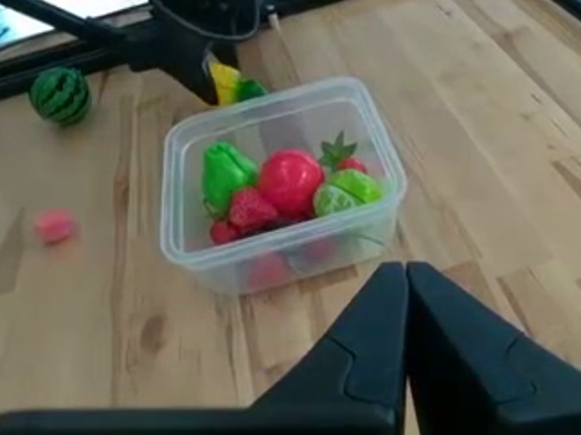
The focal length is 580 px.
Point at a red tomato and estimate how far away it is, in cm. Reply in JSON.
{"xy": [290, 182], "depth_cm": 43.9}
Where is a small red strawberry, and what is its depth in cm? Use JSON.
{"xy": [254, 214], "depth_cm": 44.1}
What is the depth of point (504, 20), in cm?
64.7
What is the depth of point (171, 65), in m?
0.524
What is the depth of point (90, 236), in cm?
49.5
